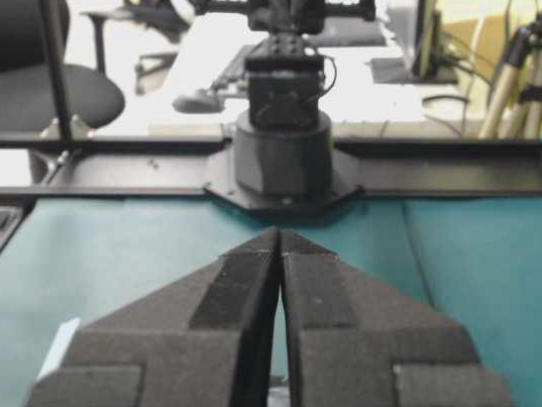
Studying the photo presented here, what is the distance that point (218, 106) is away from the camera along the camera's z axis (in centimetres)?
113.1

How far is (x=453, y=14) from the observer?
162.4 centimetres

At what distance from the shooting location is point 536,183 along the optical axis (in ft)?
2.827

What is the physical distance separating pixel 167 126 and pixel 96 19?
1207 mm

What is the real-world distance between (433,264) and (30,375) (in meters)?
0.406

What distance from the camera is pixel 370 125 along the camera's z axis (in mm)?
1071

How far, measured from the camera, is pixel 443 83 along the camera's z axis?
4.172 ft

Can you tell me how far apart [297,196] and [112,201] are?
229 millimetres

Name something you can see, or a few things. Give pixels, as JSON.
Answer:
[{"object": "tripod", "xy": [534, 64]}, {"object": "office chair", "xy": [44, 85]}]

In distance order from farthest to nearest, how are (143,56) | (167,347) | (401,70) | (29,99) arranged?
(143,56) → (29,99) → (401,70) → (167,347)

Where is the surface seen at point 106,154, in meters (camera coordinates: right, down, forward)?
(-0.231, -0.069, 0.929)

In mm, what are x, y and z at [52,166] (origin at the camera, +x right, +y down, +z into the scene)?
(-290, -50, 884)

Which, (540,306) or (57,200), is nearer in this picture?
(540,306)

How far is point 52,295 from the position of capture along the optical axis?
0.640m

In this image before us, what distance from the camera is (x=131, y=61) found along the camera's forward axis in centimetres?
276.9

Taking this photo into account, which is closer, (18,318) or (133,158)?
(18,318)

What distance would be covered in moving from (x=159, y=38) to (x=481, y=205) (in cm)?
251.1

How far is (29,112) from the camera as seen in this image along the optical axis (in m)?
1.815
